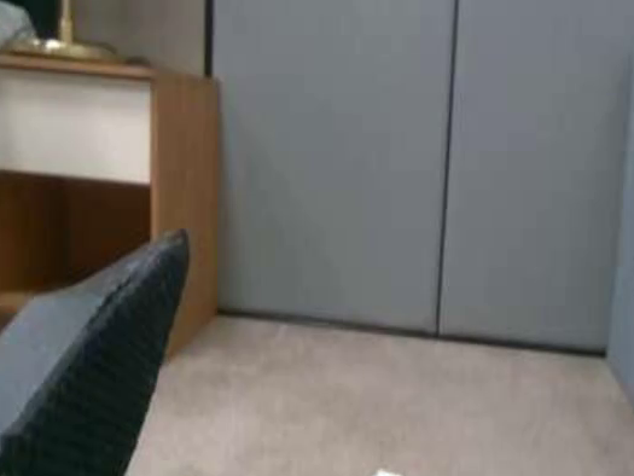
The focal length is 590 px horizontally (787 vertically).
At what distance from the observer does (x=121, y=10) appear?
1538 mm

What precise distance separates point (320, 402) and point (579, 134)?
792 millimetres

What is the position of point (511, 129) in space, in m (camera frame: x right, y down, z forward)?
(0.478, -0.201, 1.402)

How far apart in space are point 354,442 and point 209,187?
2.205 ft

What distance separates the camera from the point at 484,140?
1422 millimetres

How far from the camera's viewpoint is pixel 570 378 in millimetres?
1328

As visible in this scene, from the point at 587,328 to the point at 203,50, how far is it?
3.685 ft

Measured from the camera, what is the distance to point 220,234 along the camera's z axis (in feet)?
5.248

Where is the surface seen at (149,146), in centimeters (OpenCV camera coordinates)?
(-33.0, -13.5, 120.4)

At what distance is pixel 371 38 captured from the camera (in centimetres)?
143.4

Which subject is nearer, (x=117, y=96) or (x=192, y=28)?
(x=117, y=96)

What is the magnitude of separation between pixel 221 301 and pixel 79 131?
0.547m

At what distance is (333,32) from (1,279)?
0.877 metres

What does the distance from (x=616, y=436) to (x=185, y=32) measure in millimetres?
1219

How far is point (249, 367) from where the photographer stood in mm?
1332

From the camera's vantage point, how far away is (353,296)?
1571mm

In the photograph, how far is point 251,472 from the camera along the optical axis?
944mm

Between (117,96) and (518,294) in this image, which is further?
(518,294)

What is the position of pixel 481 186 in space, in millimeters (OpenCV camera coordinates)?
(413, -97, 1445)

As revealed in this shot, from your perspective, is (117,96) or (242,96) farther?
(242,96)

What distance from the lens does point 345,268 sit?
1.559 metres
